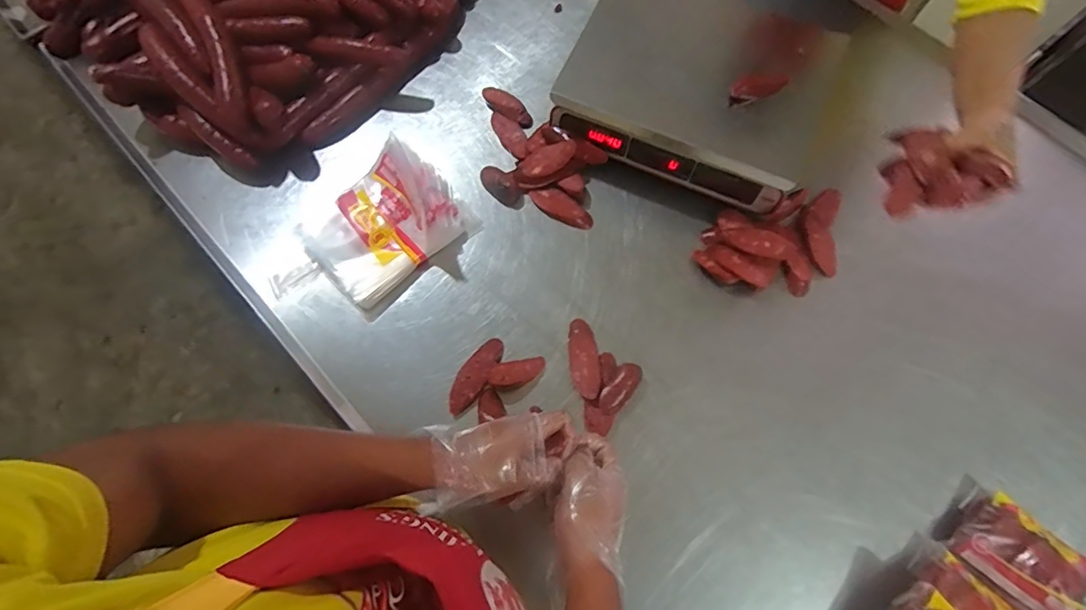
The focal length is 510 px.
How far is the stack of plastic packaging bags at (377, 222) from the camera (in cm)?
73.7
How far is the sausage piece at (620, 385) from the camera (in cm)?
68.1
